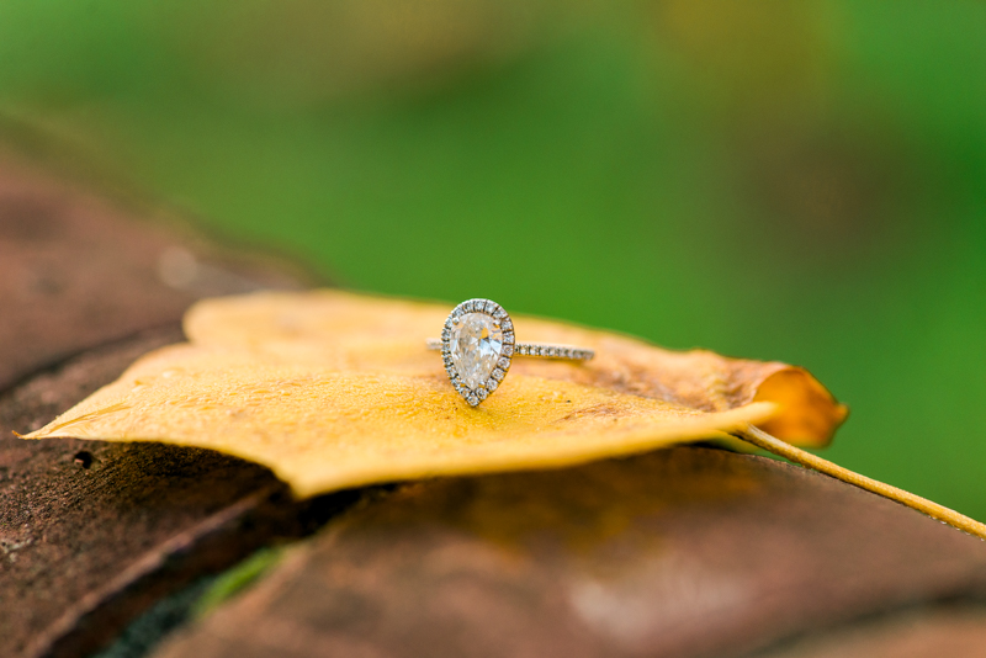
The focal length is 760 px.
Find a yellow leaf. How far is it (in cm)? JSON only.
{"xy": [404, 396], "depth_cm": 7.3}
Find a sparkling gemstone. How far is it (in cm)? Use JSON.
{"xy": [476, 348], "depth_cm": 8.4}
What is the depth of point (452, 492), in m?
0.061
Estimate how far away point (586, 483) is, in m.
0.062
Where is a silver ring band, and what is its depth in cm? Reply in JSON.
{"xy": [536, 350], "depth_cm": 9.4}
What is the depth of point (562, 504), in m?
0.060
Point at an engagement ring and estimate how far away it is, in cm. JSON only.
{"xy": [487, 349], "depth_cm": 8.5}
